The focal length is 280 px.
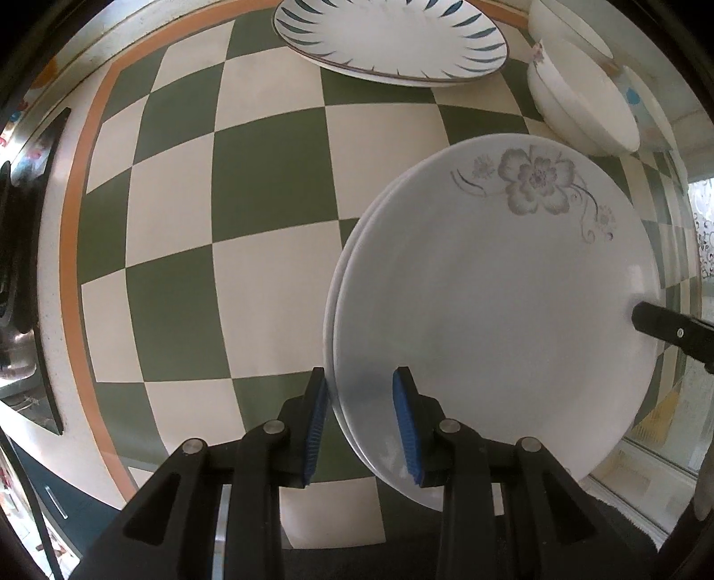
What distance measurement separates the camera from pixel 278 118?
13.7 centimetres

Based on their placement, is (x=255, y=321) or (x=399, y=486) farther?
(x=255, y=321)

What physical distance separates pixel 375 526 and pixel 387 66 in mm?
328

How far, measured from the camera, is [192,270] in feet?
0.45

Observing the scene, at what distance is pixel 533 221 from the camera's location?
125mm

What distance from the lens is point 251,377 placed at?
0.14 metres

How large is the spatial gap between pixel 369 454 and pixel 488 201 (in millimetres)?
130

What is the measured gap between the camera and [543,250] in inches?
5.14

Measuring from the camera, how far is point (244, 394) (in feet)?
0.47

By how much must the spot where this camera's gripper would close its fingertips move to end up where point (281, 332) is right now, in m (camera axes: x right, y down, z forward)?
(-0.044, -0.018, 0.013)

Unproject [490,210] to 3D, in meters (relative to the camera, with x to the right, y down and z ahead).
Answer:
(0.063, -0.044, 0.121)

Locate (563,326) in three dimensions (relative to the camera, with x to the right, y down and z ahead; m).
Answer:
(0.125, 0.016, 0.138)

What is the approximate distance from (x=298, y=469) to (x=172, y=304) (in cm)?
13.1

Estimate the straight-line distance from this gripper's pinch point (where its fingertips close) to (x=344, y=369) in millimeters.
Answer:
24

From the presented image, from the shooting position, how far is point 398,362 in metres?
0.12

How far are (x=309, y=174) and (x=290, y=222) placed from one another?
30mm

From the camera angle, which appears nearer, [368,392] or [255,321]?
[368,392]

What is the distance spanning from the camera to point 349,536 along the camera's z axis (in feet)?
0.50

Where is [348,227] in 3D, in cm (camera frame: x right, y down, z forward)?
(-0.8, -3.9, 14.4)

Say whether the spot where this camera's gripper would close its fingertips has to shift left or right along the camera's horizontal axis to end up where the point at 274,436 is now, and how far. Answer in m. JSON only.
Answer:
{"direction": "left", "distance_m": 0.025}

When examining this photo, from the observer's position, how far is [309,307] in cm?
14.4

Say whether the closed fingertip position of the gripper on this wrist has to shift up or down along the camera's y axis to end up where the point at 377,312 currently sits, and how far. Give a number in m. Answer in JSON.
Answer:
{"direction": "up", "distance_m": 0.030}

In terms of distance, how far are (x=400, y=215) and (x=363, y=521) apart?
200mm

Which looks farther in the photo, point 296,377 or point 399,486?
point 296,377

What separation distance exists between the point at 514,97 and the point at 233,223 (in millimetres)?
223
